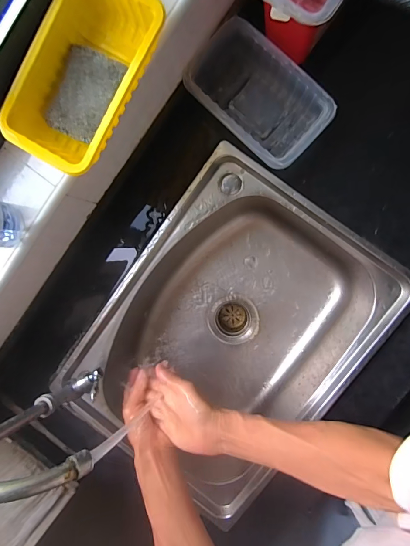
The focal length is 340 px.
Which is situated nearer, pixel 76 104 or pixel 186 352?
pixel 76 104

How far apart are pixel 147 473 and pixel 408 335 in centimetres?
45.5

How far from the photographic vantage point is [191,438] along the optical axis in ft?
1.537

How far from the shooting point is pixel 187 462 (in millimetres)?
615

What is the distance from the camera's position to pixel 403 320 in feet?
1.764

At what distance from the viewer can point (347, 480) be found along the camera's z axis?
14.37 inches

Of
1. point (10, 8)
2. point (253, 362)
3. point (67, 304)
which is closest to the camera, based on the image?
point (10, 8)

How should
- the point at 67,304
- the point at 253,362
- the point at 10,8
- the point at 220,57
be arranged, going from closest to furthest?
1. the point at 10,8
2. the point at 220,57
3. the point at 67,304
4. the point at 253,362

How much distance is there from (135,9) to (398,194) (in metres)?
0.448

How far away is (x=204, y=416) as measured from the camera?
1.504 ft

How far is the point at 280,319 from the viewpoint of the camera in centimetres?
74.9

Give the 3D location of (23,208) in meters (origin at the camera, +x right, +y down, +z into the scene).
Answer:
(-0.246, -0.087, 0.464)

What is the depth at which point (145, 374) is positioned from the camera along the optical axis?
1.860ft

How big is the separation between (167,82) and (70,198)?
22.4 cm

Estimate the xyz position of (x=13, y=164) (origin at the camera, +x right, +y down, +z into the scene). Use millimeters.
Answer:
(-260, -149, 466)

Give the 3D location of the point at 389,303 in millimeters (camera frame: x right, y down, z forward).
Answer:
(307, 51, 550)

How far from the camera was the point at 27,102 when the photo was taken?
41.4 cm

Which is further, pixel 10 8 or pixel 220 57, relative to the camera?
pixel 220 57

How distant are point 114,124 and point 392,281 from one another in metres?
0.481

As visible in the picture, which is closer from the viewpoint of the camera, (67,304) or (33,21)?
(33,21)

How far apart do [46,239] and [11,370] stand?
0.994 ft

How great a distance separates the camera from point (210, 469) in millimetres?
616

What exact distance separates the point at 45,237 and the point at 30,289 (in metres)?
0.114
